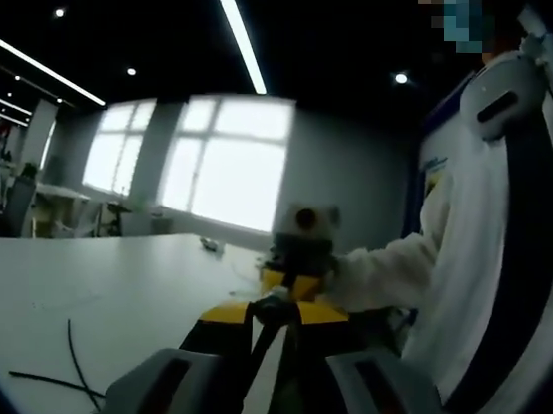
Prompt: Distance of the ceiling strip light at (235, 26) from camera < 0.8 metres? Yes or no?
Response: no

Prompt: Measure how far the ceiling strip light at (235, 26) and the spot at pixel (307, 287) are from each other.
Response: approximately 1.90 metres

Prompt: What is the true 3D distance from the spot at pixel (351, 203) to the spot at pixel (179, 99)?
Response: approximately 2.89 metres

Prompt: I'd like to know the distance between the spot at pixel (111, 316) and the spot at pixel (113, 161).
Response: approximately 3.56 metres

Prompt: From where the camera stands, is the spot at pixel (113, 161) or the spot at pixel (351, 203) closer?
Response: the spot at pixel (351, 203)

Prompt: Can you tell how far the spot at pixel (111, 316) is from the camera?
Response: approximately 0.39 metres

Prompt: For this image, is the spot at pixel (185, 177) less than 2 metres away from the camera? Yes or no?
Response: no

